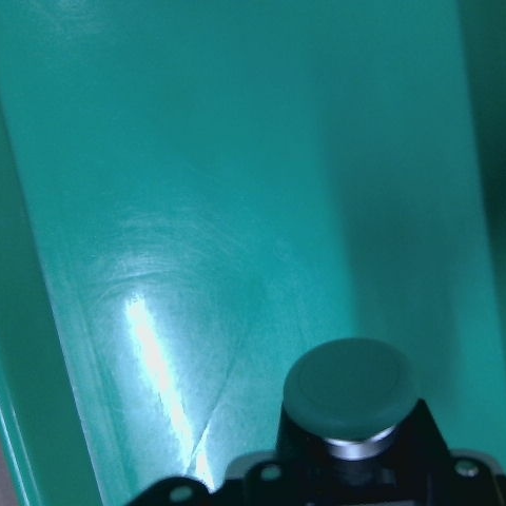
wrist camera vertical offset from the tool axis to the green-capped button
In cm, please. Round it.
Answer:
up 2 centimeters
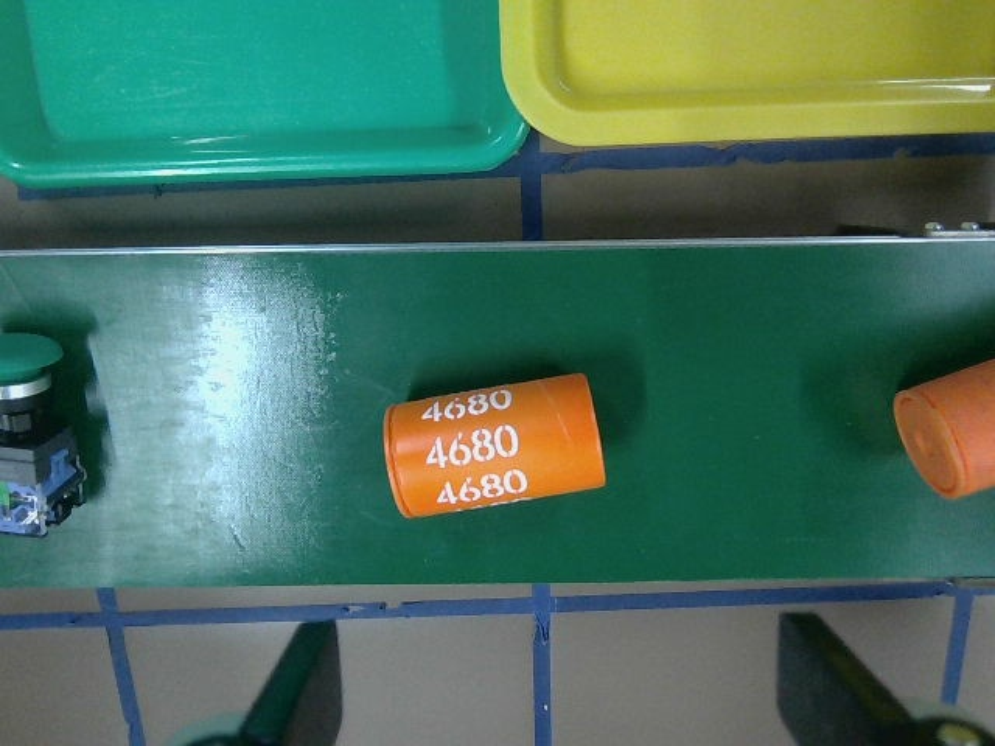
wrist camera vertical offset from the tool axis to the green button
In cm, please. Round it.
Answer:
up 5 centimeters
